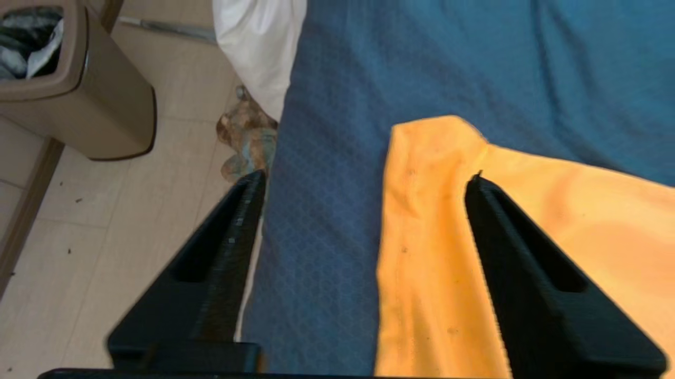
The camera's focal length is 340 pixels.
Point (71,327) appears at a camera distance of 31.7 inches.
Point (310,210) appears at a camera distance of 9.1 inches.
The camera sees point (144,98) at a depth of 35.6 inches.
